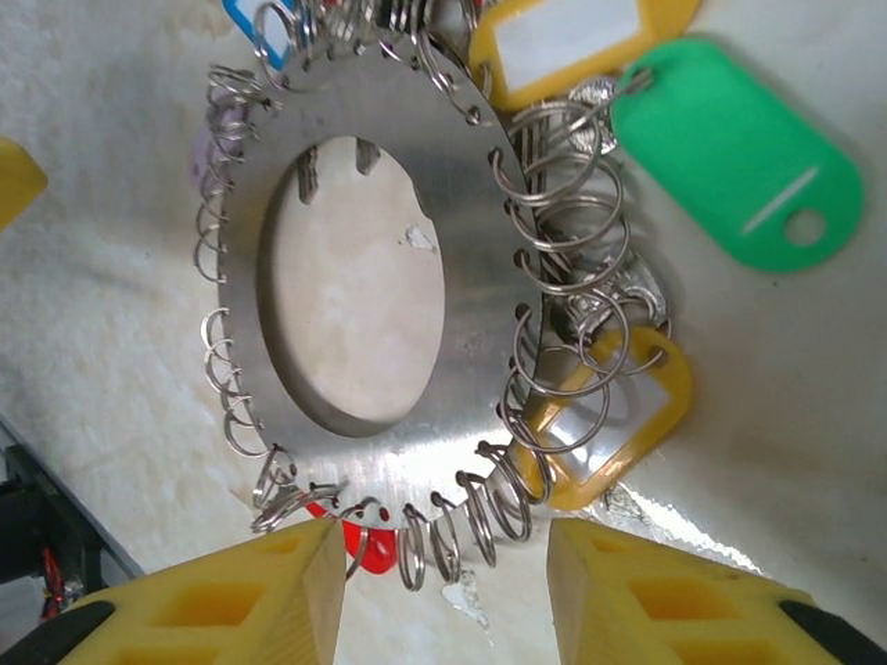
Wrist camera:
Determine the lateral and vertical displacement of the end effector required to align it with the green tag located at x=746, y=166 in the gripper frame. Report lengths in cm.
=> right by 5.1 cm, up by 5.9 cm
Could you tell me how far to the left or right the yellow-tagged key located at x=541, y=47 is from the fingers (cm)?
=> right by 2.0 cm
